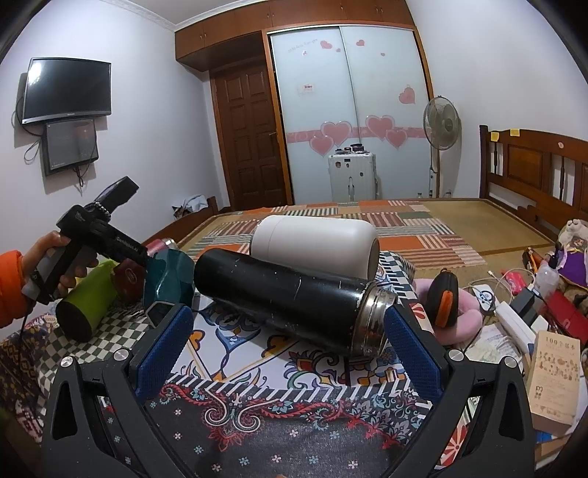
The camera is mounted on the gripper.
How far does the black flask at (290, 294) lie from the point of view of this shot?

16.8 cm

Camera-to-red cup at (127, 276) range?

26.5 cm

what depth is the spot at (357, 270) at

19.7 cm

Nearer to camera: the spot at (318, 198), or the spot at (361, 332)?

the spot at (361, 332)

